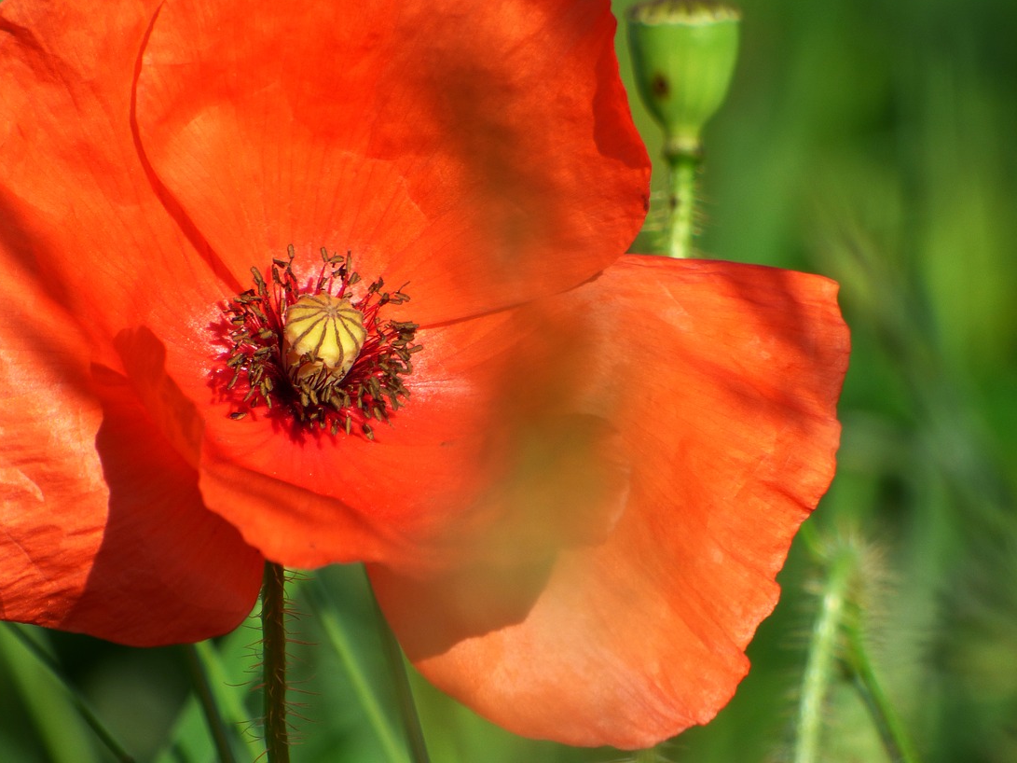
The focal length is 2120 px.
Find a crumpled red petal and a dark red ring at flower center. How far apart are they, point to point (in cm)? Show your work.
Crumpled red petal: at (39, 326), depth ≈ 14.6 cm
Dark red ring at flower center: at (309, 353), depth ≈ 16.5 cm
Offset across the image ≈ 1.8 cm
Depth offset = 16.5 - 14.6 = 1.9 cm
Distance = √(offset across the image² + depth offset²) = √(1.8² + 1.9²) = 2.6 cm
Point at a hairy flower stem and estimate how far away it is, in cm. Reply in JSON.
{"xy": [680, 203], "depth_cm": 16.4}
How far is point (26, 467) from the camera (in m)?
0.14
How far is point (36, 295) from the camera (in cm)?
14.6
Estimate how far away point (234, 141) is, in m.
0.17
